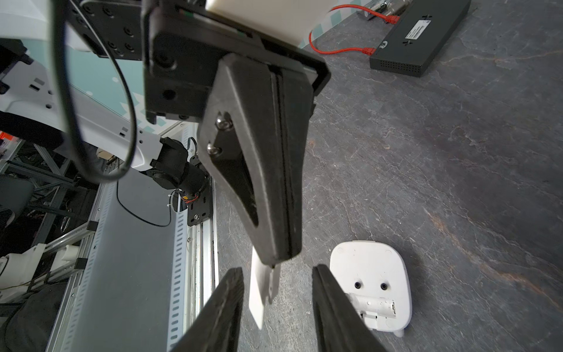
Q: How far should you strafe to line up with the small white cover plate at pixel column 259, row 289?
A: 1.0 centimeters left.
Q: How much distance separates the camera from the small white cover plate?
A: About 9.9 centimeters from the camera.
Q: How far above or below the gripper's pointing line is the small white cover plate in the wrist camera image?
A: Shift 0.6 centimeters down to line up.
